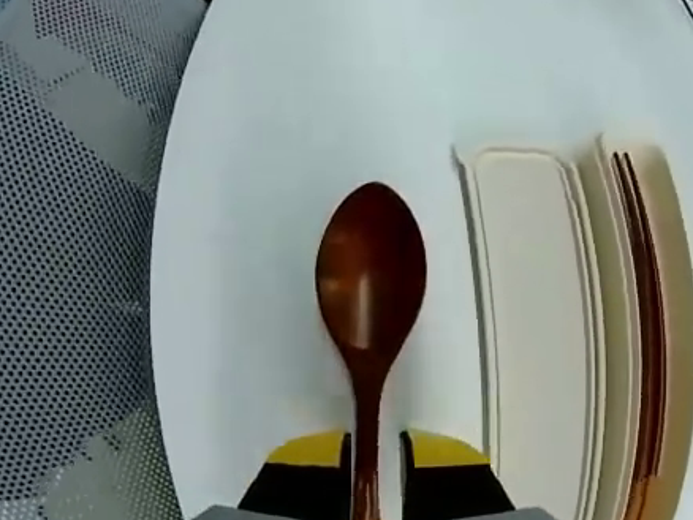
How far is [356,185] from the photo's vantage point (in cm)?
14.0

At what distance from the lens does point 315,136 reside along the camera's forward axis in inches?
5.79

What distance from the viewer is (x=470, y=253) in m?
0.13

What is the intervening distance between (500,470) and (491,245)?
9.6 cm

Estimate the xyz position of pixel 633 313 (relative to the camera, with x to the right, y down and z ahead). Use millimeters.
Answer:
(117, 20, 99)

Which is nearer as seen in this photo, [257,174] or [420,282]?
[420,282]

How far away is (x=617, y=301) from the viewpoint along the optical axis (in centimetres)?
10.7

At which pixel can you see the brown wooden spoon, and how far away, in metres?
[369,269], 0.119 metres

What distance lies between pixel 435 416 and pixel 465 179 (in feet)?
0.33

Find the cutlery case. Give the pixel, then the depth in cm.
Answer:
(581, 350), 11.6 cm

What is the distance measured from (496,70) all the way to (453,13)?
5.5 cm

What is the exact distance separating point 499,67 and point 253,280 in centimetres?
16.8

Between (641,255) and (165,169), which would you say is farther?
(165,169)

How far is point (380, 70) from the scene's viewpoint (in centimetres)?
15.3

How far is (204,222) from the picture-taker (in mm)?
143

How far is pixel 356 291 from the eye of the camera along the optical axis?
0.12 m

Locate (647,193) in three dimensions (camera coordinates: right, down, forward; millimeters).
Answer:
(154, -39, 118)

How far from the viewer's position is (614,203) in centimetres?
10.9
